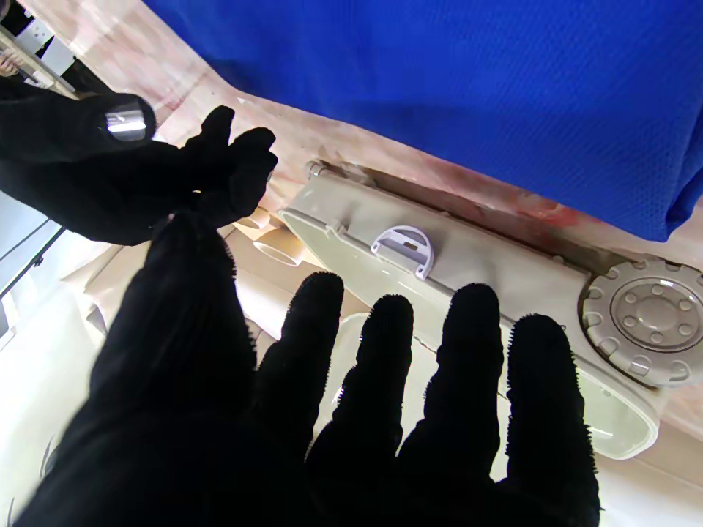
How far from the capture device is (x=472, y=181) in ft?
0.775

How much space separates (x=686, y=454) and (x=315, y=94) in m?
0.433

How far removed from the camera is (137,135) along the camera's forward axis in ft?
0.488

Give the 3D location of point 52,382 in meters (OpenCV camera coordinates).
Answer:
(-0.594, 0.236, 0.732)

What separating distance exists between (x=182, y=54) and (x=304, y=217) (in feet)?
0.623

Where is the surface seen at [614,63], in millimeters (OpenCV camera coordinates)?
(67, -51, 109)

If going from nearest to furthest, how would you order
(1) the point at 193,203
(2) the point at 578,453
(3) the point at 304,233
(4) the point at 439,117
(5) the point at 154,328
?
1. (5) the point at 154,328
2. (2) the point at 578,453
3. (4) the point at 439,117
4. (1) the point at 193,203
5. (3) the point at 304,233

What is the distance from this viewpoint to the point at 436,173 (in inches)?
9.97

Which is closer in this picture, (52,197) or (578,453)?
(578,453)

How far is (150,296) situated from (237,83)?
0.197 m

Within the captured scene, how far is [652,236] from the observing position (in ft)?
0.499

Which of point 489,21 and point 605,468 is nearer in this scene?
point 489,21

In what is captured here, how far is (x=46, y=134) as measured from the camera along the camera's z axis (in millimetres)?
148

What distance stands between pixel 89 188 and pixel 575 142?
21.1 centimetres

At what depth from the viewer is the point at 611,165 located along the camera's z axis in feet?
0.444

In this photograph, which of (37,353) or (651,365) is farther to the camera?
(37,353)

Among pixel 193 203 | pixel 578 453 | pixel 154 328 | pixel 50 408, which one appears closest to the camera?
pixel 154 328

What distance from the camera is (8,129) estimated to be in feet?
0.495

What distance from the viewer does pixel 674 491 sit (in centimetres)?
36.7

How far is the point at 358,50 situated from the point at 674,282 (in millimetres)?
173

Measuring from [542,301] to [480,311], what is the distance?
121mm

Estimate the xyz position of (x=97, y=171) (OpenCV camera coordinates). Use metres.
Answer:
(-0.130, -0.047, 0.192)

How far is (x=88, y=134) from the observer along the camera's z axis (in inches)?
5.75
